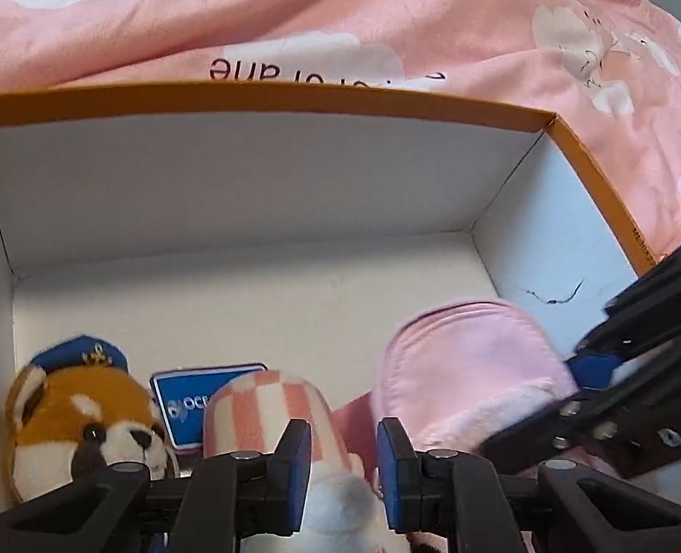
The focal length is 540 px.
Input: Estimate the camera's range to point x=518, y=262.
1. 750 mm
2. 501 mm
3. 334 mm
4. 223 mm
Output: 3
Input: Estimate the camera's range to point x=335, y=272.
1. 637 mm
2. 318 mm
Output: 2
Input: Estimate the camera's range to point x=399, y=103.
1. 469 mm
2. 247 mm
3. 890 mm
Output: 2
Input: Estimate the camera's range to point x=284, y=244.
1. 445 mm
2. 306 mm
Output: 2
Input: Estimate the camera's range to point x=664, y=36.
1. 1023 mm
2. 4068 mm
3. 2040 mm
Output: 1
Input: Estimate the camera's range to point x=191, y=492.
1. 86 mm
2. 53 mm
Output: 1
